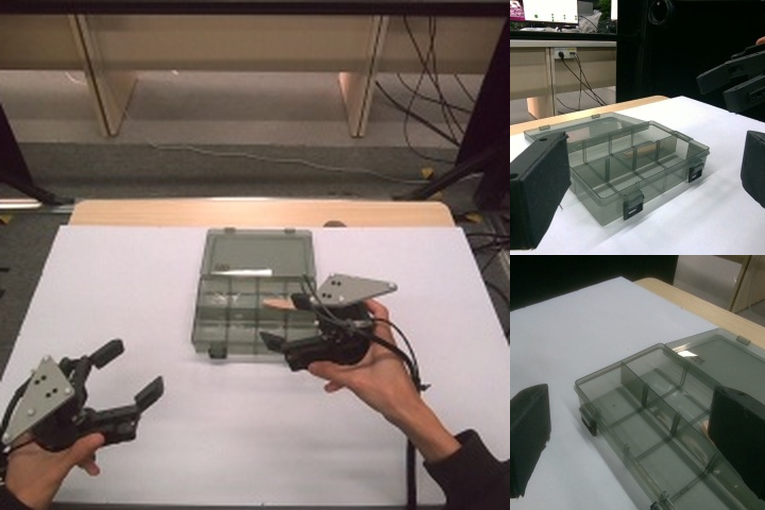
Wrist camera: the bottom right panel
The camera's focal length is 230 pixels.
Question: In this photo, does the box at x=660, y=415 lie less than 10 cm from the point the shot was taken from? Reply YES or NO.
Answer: NO

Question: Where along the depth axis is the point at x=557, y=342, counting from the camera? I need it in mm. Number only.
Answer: 371

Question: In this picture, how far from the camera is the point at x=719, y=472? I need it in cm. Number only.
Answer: 22.2

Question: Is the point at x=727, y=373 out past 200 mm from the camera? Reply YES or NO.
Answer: YES

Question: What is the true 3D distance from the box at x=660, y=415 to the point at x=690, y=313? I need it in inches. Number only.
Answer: 10.3

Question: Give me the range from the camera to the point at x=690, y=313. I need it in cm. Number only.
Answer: 45.0

